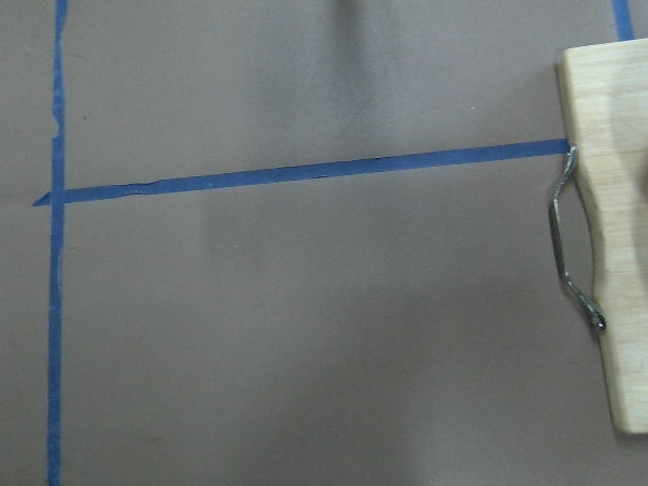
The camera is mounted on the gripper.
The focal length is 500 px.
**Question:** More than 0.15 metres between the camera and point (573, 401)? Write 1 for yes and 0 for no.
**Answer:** 1

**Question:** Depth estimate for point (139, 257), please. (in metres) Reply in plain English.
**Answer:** Point (139, 257) appears at a camera distance of 0.349 metres.

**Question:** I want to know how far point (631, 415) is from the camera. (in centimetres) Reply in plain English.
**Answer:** Seen from the camera, point (631, 415) lies at a depth of 28.9 centimetres.

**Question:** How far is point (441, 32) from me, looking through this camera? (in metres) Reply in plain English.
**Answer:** In camera coordinates, point (441, 32) has a depth of 0.345 metres.

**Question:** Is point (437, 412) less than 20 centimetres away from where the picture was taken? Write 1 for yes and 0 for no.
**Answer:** 0

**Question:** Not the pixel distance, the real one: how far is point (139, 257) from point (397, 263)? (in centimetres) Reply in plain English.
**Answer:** The distance separating point (139, 257) and point (397, 263) is roughly 17.9 centimetres.

